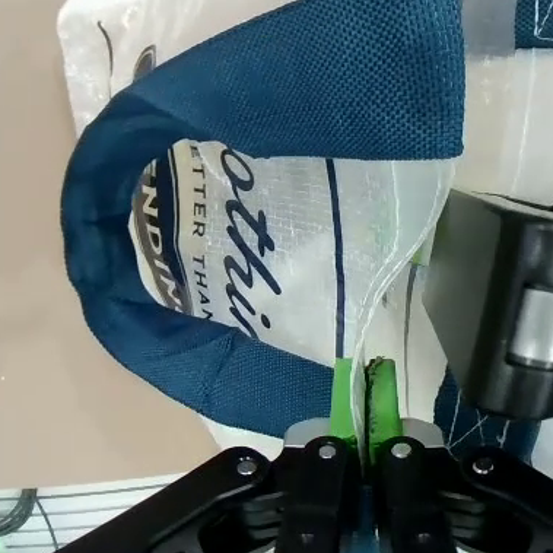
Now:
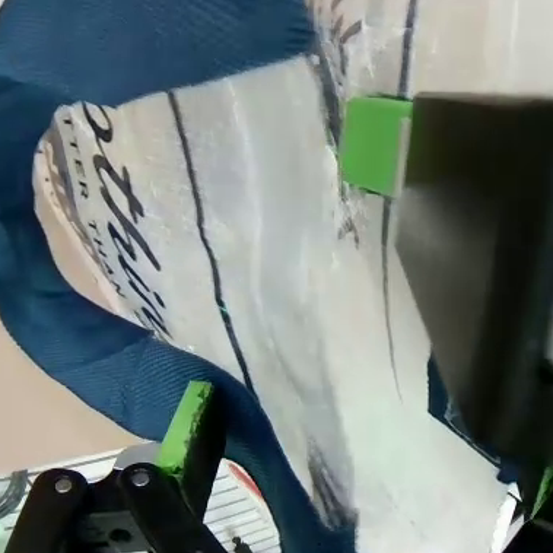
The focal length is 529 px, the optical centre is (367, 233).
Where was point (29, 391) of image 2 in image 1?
[62, 415]
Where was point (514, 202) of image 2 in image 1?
[496, 267]
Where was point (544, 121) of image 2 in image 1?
[513, 227]
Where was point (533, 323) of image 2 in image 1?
[502, 328]
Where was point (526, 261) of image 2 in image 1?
[500, 297]
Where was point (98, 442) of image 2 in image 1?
[120, 471]
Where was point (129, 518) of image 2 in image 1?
on the gripper
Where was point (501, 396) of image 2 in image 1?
[485, 368]
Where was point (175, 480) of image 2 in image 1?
on the gripper
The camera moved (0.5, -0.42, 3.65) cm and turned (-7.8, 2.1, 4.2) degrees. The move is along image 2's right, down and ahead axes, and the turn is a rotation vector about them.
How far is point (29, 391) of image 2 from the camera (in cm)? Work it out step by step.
In image 1: (62, 415)
Lens distortion: too large to triangulate
Estimated depth ≈ 31.2 cm
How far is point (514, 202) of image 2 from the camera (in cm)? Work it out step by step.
In image 1: (496, 267)
Lens distortion: small
Without the rotation = (496, 267) rotated by (7.8, -2.1, -4.2) degrees = (475, 186)
Shift in x = 475 - 514 = -39 px
Pixels from centre = 475 - 367 = 108 px
Depth = (focal length × move right - pixels from centre × move ahead) / shift = (529 × 0.5 - 108 × 3.65) / (-39) = (264.5 - 394.2) / (-39) = -129.7 / (-39) = 3.3 cm
